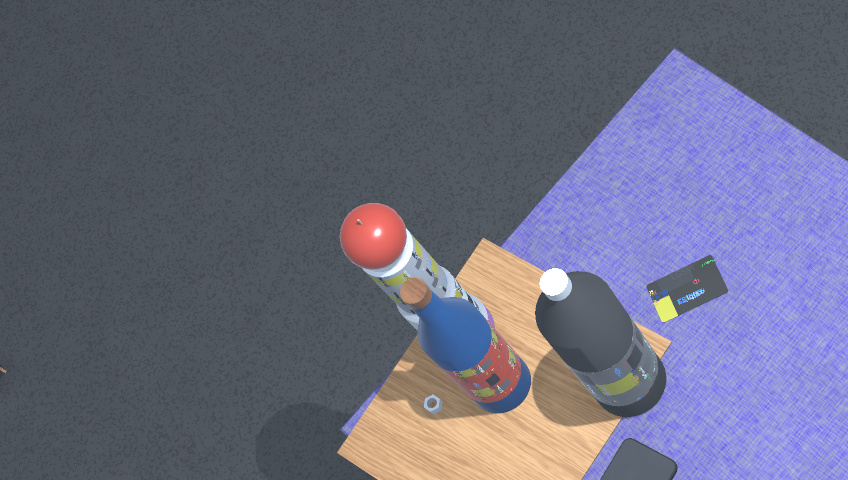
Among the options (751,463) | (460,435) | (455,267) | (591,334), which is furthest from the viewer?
(455,267)

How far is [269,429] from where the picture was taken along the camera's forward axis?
3115 millimetres

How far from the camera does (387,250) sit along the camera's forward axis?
200.6 cm

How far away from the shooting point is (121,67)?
11.603 feet

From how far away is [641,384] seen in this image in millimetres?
2108

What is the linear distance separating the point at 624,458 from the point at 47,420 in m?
1.438

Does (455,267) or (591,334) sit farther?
(455,267)

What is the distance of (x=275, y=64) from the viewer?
341.2cm

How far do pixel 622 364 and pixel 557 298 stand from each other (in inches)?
6.35

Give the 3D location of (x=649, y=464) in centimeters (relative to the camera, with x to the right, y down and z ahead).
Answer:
(25.7, 25.6, 213.5)

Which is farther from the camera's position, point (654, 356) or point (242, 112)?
point (242, 112)

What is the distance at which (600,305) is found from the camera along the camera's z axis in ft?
6.437

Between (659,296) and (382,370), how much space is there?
94.3 cm

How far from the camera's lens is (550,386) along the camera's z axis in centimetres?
222.2

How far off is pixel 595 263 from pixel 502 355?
204mm

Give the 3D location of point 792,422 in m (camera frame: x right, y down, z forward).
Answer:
(0.414, 0.205, 2.104)

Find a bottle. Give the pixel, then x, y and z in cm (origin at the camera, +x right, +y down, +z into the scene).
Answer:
(468,348), at (4.9, 12.0, 206.6)

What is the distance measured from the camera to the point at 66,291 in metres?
3.373
